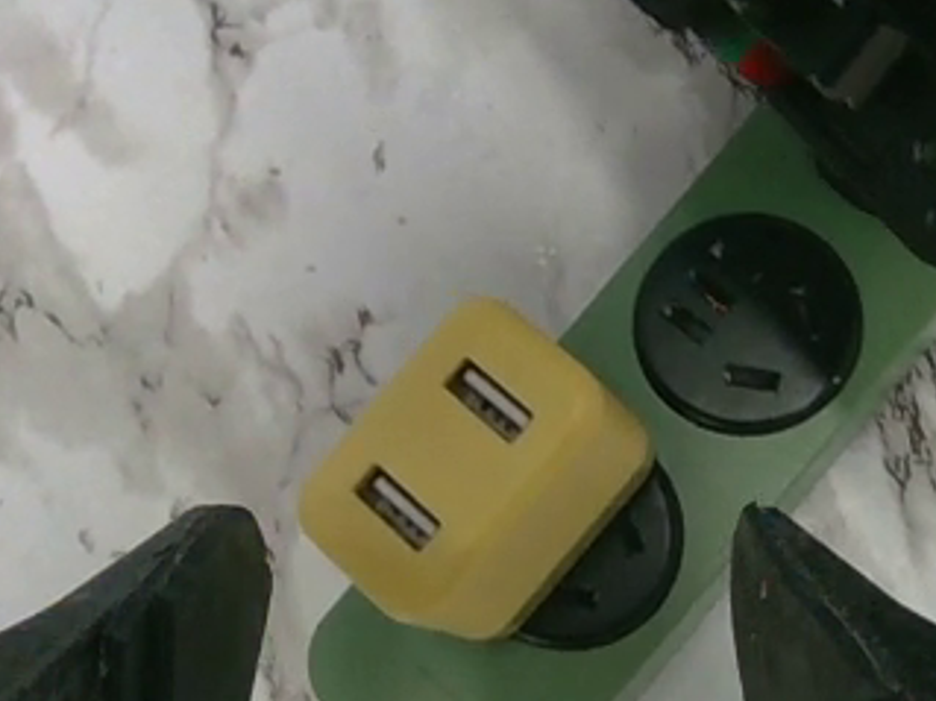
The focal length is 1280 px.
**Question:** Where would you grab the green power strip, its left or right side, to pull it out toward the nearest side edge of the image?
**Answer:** right

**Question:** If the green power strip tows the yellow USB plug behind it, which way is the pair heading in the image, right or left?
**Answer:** right

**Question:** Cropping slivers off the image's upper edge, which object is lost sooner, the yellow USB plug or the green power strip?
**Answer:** the green power strip

